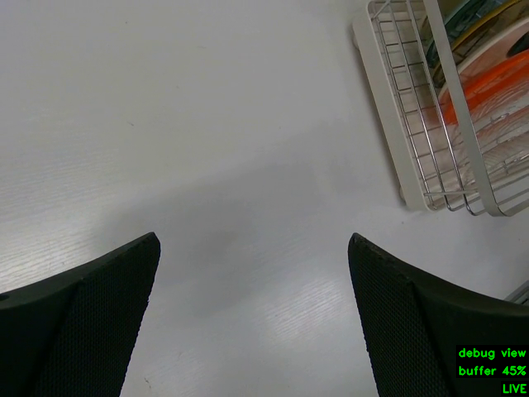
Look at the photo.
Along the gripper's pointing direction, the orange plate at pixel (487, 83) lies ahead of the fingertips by 0.258 m.
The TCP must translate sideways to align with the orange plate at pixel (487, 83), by 0.259 m right.
